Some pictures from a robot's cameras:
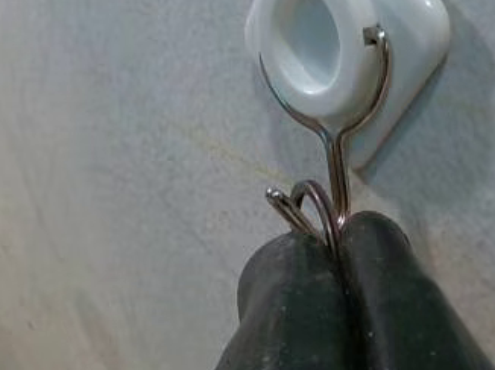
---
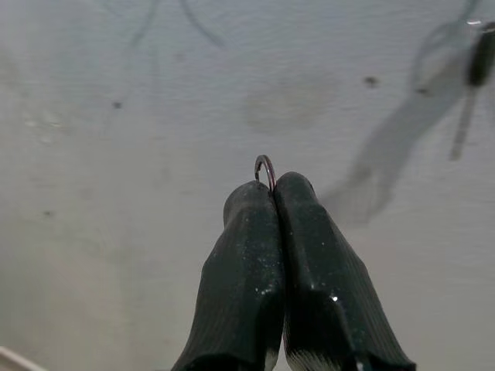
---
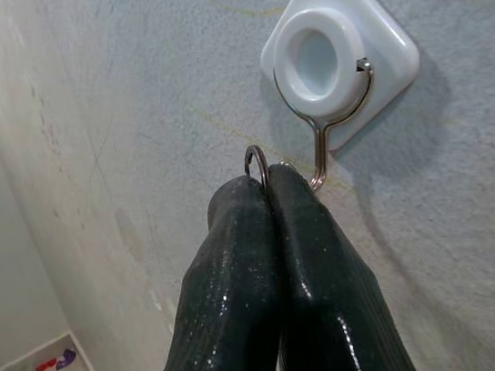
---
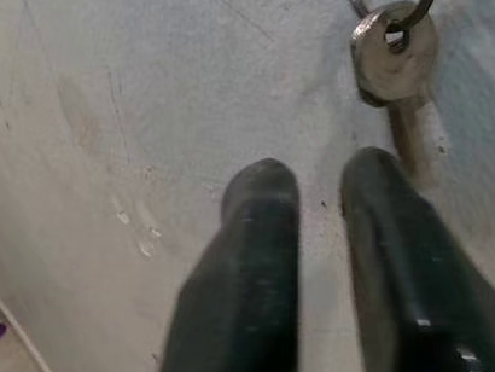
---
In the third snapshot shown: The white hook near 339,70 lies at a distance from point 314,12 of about 2 cm.
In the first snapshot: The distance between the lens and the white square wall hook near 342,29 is 11 cm.
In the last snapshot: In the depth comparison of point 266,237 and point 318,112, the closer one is point 266,237.
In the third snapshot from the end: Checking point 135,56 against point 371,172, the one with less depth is point 371,172.
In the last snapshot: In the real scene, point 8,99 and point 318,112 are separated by 38 cm, point to point.
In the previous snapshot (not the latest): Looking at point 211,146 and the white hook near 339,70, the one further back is point 211,146.
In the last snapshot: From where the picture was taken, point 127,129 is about 28 cm away.
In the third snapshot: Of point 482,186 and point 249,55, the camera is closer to point 482,186.
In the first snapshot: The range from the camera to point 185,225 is 21 cm.
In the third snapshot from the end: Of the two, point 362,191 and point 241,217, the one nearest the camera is point 241,217.
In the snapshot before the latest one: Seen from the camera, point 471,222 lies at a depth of 10 cm.
